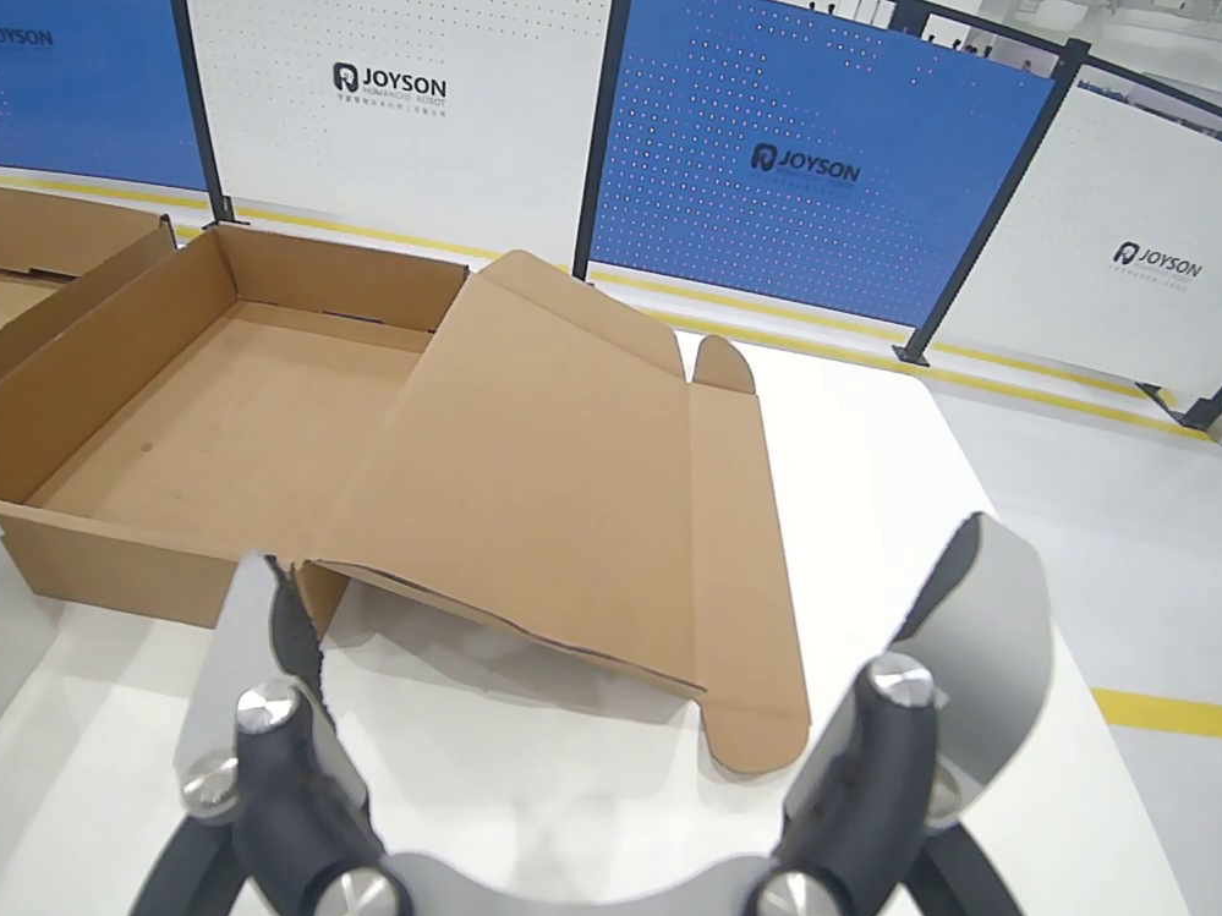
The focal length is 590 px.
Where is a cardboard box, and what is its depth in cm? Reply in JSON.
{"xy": [527, 469], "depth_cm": 34.6}
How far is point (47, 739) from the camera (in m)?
0.25
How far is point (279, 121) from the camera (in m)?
2.11
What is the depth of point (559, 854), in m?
0.25
